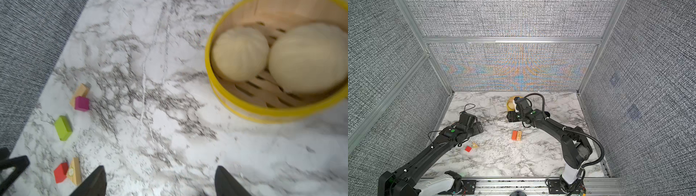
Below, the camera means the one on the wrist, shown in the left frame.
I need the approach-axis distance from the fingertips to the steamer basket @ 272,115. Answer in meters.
0.07 m.

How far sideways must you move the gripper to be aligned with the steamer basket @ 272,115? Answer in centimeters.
13 cm to the right.

